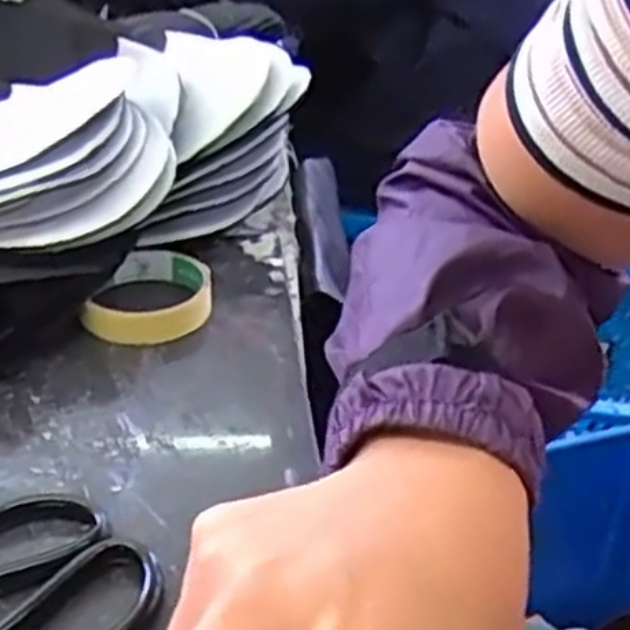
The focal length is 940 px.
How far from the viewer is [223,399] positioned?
51.5 cm

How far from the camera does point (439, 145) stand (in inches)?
15.61

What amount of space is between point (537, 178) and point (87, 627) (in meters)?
0.250

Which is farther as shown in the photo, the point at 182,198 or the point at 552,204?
the point at 182,198

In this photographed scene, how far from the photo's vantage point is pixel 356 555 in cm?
22.4

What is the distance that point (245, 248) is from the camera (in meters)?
0.665

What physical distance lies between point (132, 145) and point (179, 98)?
0.254 ft

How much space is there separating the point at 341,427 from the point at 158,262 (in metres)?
0.362

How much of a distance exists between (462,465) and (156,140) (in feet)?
1.354

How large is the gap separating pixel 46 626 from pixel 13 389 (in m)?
0.177

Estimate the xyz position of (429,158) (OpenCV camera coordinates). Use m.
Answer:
(0.044, -0.061, 0.395)

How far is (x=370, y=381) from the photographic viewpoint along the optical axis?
287 millimetres

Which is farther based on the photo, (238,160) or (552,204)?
(238,160)

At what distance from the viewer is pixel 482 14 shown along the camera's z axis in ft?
4.206

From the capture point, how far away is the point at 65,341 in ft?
1.795

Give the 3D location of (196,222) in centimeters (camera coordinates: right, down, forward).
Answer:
(-8.3, -6.3, 65.4)

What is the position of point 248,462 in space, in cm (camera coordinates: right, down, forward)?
(-3.4, 7.6, 47.7)

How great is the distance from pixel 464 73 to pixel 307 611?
1187 millimetres

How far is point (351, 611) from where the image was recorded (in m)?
0.210

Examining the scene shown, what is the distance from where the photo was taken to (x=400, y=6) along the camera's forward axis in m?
1.181
